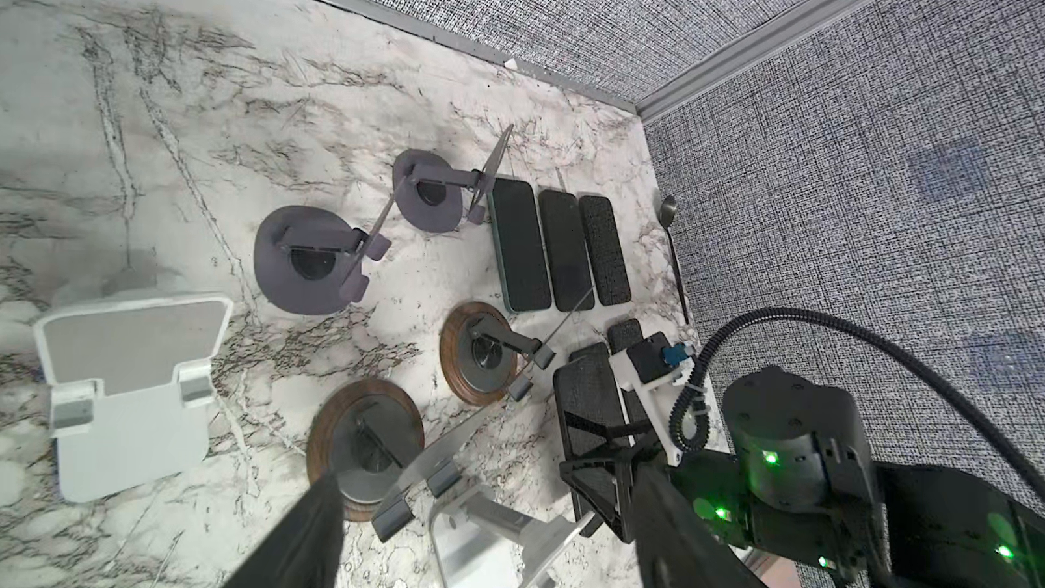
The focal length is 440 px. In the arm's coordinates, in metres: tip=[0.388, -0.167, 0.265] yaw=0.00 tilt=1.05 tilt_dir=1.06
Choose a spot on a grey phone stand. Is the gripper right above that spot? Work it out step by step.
Grey phone stand: at (426, 181)
Going straight down, the gripper lands at: (216, 464)
Error right in the image ≈ 0.128 m
Error up in the image ≈ 0.227 m
Image right, in the arm's axes = (cos(yaw), sin(yaw)) = (cos(0.00), sin(0.00)) = (1.000, 0.000)
Image up, in the arm's axes = (-sin(yaw), cos(yaw)) = (0.000, 1.000)
Move = error right * image right + error up * image up = 0.128 * (1.000, 0.000) + 0.227 * (0.000, 1.000) = (0.128, 0.227) m
Target = tip + move = (0.388, -0.167) + (0.128, 0.227) = (0.516, 0.060) m
Distance to move = sqrt(0.128^2 + 0.227^2) = 0.261 m
Lined up (within 0.02 m)? 0.261 >= 0.02, so no
